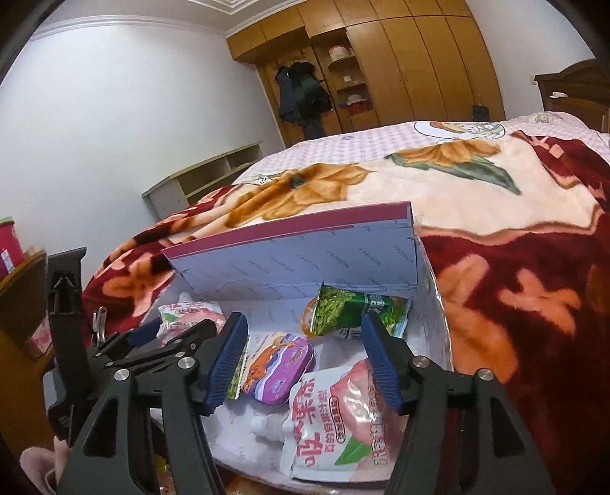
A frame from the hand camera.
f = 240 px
### Give me the depth of the surface at column 214, row 168.
1.61 m.

### Camera-to-surface at column 343, row 101 range?
2.58 m.

### Work out which of the surface at column 247, row 436 and the surface at column 263, row 314 is closer to the camera.
The surface at column 247, row 436.

### Is the surface at column 372, row 356 farther from the camera than the surface at column 274, row 84, or is it the other way around?
The surface at column 274, row 84.

### What depth does the camera see the surface at column 214, row 160 at?
1.54 m.

### How far is the surface at column 247, row 436 located from the surface at column 274, row 84?
3.71 m.

